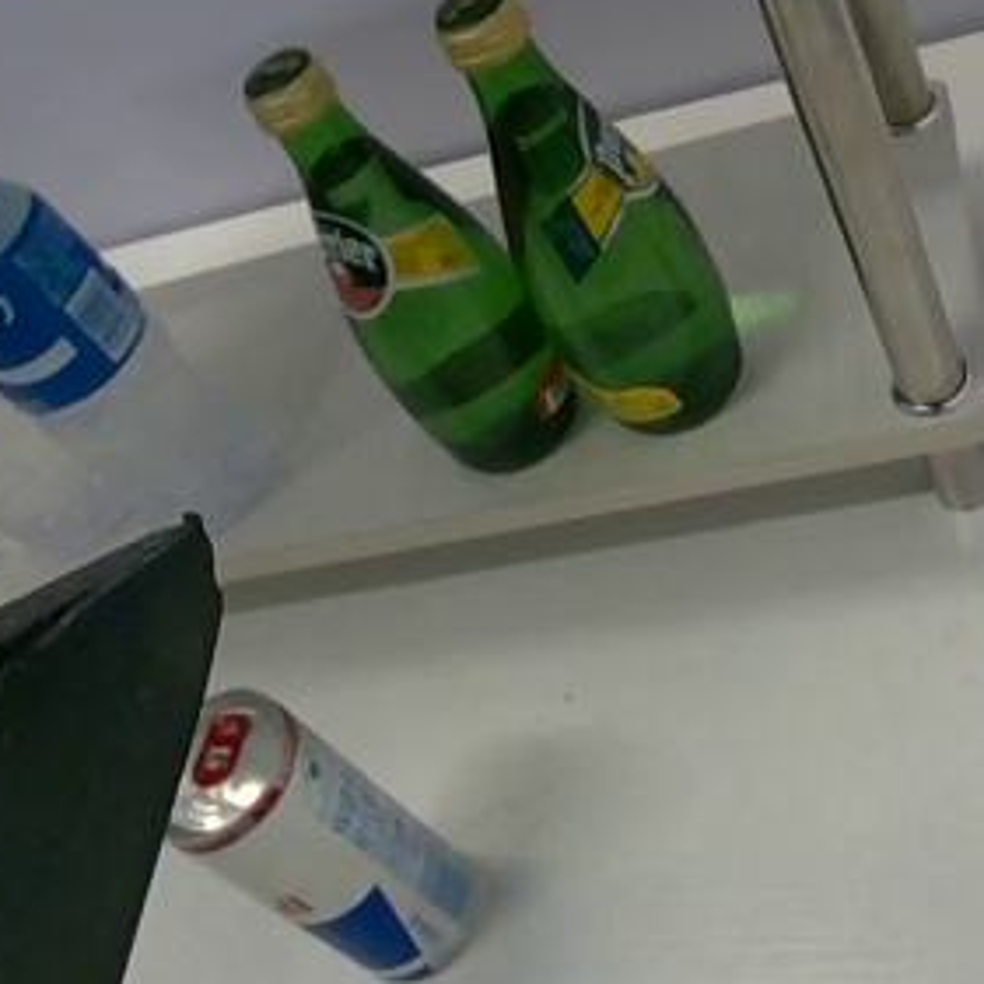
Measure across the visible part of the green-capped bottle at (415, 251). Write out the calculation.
Real span ≈ 5.3 cm
Edge pixels: (342, 300), (467, 217)
Apparent span = √((467 − 342)² + (300 − 217)²) = 150 px
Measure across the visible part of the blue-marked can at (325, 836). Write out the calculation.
Real span ≈ 4.8 cm
Edge pixels: (277, 909), (365, 778)
Apparent span = √((365 − 277)² + (909 − 778)²) = 158 px
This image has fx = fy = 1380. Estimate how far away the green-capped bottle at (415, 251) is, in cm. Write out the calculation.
Distance from the camera = focal length × real span / apparent span = 1380 × 5.3 / 150 = 48.8 cm
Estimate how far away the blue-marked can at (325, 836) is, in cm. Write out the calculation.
Distance from the camera = focal length × real span / apparent span = 1380 × 4.8 / 158 = 41.9 cm
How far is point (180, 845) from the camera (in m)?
0.416
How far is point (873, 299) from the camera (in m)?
0.466
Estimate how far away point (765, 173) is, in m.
0.618
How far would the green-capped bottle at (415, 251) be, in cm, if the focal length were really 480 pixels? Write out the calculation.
Distance from the camera = focal length × real span / apparent span = 480 × 5.3 / 150 = 17.0 cm
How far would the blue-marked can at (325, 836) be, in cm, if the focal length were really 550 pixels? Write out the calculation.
Distance from the camera = focal length × real span / apparent span = 550 × 4.8 / 158 = 16.7 cm
